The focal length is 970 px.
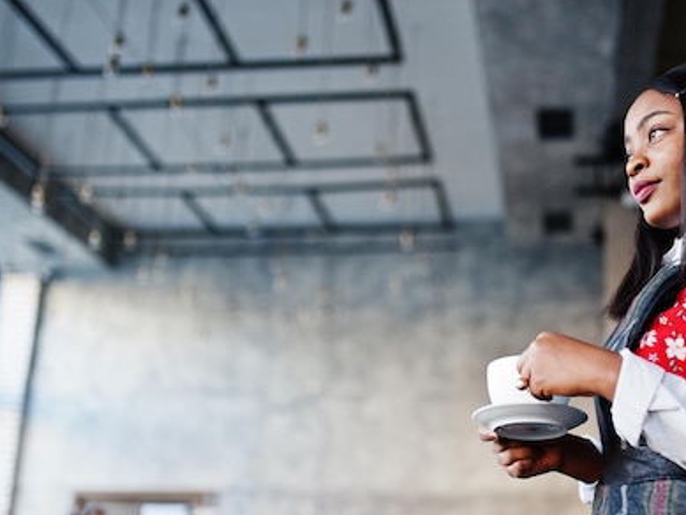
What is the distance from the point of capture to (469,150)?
28.9ft

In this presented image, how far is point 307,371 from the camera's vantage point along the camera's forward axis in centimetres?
1052

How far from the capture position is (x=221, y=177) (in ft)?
31.6

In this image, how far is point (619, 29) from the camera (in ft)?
18.9

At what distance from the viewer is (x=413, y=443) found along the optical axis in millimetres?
9939

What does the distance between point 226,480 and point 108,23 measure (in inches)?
196

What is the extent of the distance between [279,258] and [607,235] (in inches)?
163

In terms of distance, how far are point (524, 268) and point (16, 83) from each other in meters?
5.26

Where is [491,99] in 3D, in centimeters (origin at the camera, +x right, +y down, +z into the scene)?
(103, -109, 669)

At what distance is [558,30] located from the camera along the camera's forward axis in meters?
5.90

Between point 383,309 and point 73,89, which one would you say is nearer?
point 73,89

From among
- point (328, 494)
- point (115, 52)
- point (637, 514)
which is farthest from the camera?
point (328, 494)

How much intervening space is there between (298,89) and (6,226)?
3.79 meters

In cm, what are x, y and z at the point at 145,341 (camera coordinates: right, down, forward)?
(-218, 93, 1097)

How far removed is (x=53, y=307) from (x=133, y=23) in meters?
4.96

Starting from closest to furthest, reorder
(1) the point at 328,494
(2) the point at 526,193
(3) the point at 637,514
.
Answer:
1. (3) the point at 637,514
2. (2) the point at 526,193
3. (1) the point at 328,494

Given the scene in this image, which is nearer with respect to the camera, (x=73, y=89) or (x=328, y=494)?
(x=73, y=89)

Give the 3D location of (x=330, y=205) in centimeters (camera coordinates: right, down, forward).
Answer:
(-13, -55, 1025)

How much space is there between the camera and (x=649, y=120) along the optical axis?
1.36m

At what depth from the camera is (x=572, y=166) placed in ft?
25.1

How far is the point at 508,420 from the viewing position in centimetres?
129

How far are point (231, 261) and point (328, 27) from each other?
4.54 metres

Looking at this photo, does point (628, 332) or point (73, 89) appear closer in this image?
point (628, 332)
